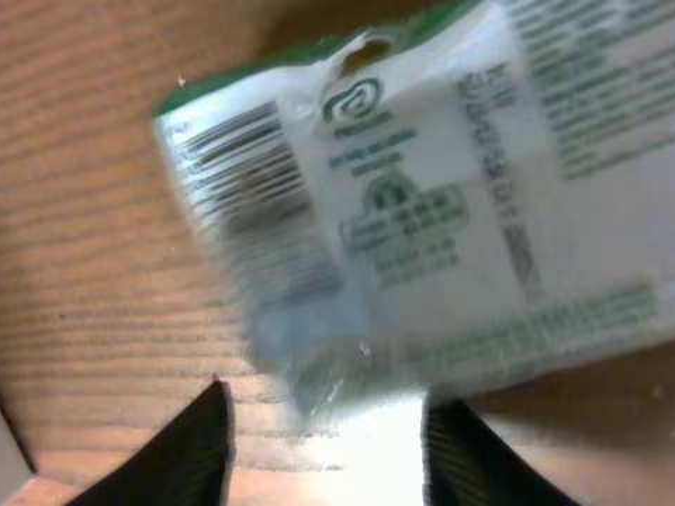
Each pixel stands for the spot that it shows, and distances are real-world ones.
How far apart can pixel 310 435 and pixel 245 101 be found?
79mm

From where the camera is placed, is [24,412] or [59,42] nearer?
[59,42]

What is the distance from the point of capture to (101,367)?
0.392 feet

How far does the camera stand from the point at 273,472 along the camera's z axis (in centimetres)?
11.6

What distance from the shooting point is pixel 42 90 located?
9.9 centimetres

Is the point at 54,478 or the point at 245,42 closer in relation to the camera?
the point at 245,42

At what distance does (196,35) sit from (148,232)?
0.144 feet

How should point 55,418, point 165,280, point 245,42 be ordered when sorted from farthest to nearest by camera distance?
point 55,418 → point 165,280 → point 245,42

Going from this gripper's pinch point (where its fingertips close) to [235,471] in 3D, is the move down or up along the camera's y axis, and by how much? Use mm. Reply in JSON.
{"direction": "down", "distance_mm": 23}

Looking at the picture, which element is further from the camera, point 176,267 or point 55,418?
point 55,418

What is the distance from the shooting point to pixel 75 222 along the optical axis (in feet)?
0.35

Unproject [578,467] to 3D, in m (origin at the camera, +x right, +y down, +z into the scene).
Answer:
(0.050, 0.045, 0.095)

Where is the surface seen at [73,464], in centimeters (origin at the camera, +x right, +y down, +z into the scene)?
(-7.9, 6.3, 13.4)

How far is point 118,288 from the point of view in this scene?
0.11 metres

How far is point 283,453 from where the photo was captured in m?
0.11

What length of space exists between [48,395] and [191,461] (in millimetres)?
85

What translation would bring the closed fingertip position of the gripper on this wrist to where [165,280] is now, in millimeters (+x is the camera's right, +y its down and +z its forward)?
(-38, -28, 11)

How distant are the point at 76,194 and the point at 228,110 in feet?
0.20

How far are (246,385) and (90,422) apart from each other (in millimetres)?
53

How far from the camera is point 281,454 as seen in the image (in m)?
0.11

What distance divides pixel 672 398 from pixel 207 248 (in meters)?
0.10

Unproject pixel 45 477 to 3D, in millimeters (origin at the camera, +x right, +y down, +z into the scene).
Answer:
(-91, 70, 139)

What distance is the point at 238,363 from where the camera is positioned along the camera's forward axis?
10.8 cm

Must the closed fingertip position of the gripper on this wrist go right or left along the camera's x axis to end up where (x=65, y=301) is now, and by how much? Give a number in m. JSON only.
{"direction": "left", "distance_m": 0.068}

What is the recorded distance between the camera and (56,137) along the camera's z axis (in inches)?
4.02

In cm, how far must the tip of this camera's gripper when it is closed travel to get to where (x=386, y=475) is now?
2.6

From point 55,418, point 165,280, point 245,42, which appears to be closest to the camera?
point 245,42
